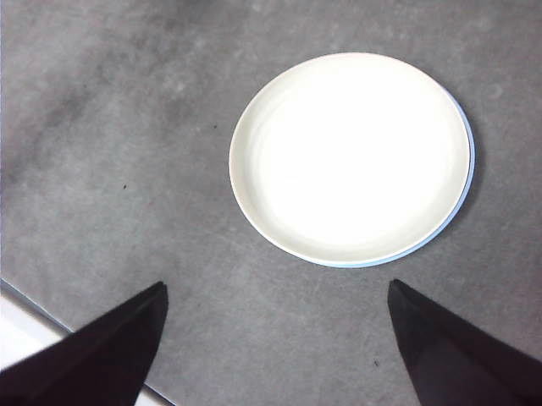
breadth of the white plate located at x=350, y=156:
21.7 centimeters.
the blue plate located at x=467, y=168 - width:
21.7 centimeters.
